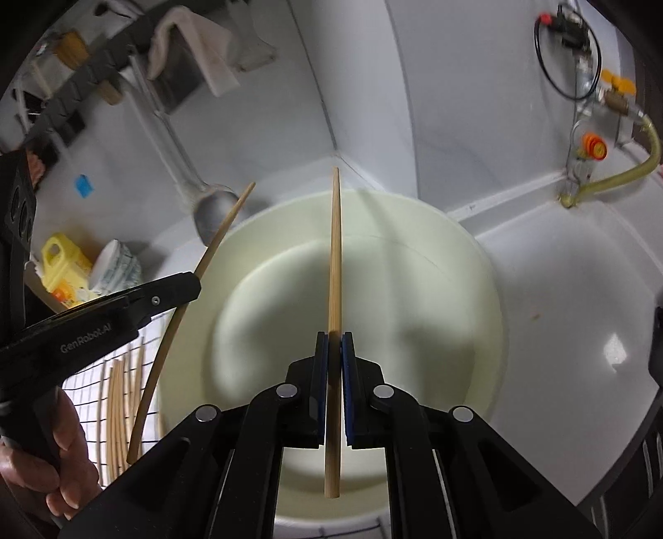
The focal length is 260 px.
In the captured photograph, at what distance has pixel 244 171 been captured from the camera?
0.41 meters

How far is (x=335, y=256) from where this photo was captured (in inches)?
6.26

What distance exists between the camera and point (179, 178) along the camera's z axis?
360mm

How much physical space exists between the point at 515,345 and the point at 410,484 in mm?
215

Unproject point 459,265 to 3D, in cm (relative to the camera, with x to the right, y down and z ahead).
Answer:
(10.9, -1.4, 20.0)

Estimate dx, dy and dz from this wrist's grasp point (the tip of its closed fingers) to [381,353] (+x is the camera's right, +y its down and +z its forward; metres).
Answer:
(0.039, 0.021, 0.070)

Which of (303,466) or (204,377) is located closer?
(303,466)

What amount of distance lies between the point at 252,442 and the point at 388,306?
18.7cm

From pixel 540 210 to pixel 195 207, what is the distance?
0.53 metres

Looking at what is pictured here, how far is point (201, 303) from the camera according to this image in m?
0.25

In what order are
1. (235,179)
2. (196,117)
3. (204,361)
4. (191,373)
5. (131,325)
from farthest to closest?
(235,179) → (196,117) → (204,361) → (191,373) → (131,325)

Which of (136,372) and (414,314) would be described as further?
(136,372)

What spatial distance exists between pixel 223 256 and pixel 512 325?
314 mm

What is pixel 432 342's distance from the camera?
0.19 m

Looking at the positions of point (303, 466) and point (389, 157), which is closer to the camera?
point (303, 466)

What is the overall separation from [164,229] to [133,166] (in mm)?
147

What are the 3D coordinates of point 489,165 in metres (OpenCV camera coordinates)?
(0.175, -0.130, 0.222)

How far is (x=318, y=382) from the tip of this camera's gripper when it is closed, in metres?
0.05

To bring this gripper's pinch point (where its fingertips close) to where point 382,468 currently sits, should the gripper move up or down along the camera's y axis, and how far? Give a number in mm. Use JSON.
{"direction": "down", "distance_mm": 94}

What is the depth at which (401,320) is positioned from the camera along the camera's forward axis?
213 millimetres

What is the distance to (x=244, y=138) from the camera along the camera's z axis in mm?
365

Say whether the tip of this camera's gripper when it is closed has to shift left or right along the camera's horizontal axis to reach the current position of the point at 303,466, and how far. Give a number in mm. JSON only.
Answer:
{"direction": "left", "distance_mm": 23}

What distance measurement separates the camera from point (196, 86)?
0.815 feet

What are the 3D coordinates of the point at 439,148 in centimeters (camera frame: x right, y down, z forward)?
(9.8, -12.3, 19.5)

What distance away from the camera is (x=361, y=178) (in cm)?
34.8

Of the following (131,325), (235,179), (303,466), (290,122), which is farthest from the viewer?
(235,179)

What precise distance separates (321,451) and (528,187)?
0.39 metres
